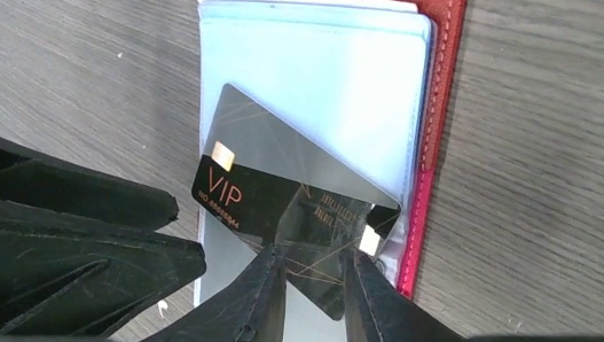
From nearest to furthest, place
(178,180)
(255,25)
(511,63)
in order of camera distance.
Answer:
(511,63), (255,25), (178,180)

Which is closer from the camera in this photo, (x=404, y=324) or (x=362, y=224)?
(x=404, y=324)

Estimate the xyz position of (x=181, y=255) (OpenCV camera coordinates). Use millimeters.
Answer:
(-43, 30, 179)

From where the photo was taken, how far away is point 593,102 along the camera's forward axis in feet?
0.411

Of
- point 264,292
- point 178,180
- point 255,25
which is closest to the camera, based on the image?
point 264,292

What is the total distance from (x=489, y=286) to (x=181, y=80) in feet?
0.503

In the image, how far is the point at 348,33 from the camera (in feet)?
0.525

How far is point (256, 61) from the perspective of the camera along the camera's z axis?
186mm

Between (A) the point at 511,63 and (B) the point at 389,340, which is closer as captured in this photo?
(B) the point at 389,340

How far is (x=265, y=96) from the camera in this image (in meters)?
0.185

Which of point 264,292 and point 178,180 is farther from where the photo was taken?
point 178,180

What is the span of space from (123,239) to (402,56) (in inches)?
4.24

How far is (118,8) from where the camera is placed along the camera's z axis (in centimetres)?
24.2

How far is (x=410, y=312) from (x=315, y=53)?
103 mm

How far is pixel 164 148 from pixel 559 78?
17.3cm

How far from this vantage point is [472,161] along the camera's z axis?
0.148 m

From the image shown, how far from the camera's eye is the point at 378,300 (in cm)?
9.9

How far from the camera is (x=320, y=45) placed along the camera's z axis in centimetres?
16.8

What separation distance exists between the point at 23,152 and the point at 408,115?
0.470ft

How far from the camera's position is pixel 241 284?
0.110 metres

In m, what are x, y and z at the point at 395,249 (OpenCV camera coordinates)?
(0.031, 0.026, 0.163)

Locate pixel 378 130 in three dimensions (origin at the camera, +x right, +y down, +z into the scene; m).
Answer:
(0.025, -0.013, 0.158)

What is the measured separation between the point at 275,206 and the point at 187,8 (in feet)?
0.304
